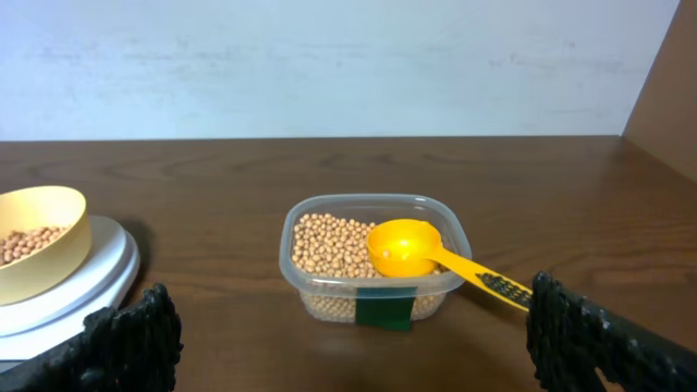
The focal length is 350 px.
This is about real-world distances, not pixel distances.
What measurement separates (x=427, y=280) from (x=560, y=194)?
337 millimetres

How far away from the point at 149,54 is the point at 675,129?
0.832 m

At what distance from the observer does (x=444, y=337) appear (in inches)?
12.05

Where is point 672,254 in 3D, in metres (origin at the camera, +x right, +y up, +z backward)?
(0.369, -0.068, -0.394)

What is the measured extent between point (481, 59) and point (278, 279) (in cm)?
47.1

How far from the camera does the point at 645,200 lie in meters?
0.481

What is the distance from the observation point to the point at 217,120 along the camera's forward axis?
1.981 feet

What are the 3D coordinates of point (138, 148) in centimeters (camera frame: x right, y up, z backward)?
(-34.8, 7.7, -59.2)

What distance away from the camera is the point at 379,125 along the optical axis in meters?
0.627

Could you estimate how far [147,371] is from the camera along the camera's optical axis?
8.2 centimetres

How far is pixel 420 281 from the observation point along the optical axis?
0.263 metres

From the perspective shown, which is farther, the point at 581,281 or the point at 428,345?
the point at 581,281

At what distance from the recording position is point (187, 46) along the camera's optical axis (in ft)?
1.760

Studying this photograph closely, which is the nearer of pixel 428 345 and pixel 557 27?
pixel 428 345

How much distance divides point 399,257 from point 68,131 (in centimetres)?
62.1

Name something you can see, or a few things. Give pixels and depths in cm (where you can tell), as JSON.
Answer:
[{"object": "clear tub", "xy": [375, 200]}, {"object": "bright yellow scoop", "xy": [406, 249], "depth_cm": 30.9}]

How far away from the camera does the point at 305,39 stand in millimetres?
541

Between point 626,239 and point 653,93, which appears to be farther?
point 653,93
